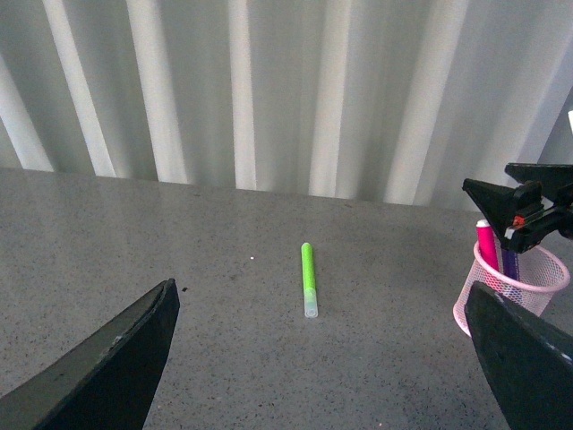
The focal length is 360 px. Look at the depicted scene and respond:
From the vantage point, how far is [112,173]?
2.335ft

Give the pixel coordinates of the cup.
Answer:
[528, 285]

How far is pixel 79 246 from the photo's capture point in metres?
0.522

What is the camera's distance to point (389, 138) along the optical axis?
652 millimetres

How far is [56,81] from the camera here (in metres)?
0.649

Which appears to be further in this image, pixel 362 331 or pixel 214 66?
pixel 214 66

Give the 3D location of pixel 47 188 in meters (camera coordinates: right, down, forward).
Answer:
(-0.452, -0.060, 0.667)

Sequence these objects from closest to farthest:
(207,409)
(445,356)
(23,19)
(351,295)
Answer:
(207,409), (445,356), (351,295), (23,19)

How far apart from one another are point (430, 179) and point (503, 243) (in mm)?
343

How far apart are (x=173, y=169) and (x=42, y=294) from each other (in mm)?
330

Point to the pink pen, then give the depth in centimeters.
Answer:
[488, 243], 37.2 centimeters

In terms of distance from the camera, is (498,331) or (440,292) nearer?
(498,331)

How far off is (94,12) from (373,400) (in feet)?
2.225

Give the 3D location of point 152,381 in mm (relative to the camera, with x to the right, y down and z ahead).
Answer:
(-33, 39, 86)

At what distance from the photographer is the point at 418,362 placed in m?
0.378

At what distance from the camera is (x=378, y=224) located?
0.614 meters

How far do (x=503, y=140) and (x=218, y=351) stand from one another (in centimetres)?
57.1

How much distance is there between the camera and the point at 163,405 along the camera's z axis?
325 millimetres

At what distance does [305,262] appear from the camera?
494 mm
